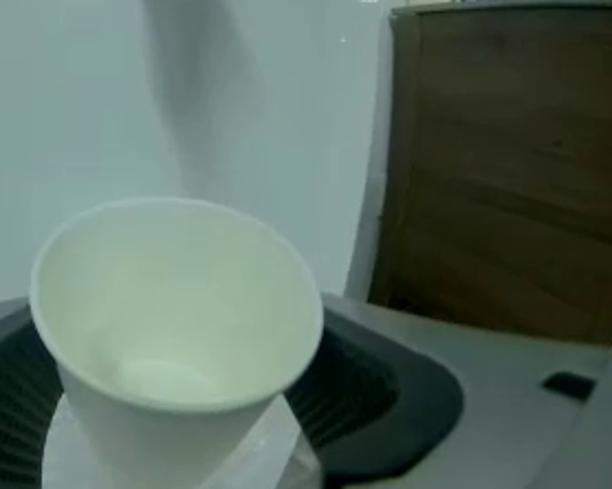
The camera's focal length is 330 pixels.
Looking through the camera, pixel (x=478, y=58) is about 49cm away.
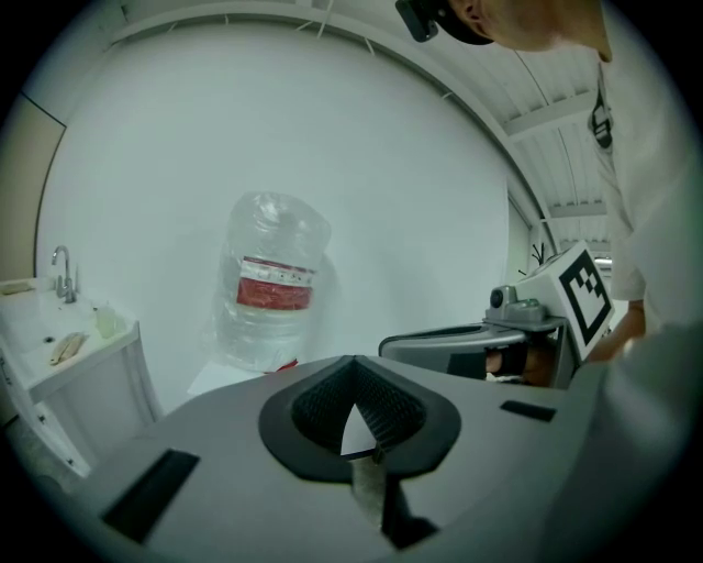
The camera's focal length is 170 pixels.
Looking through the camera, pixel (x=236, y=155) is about 44cm away.
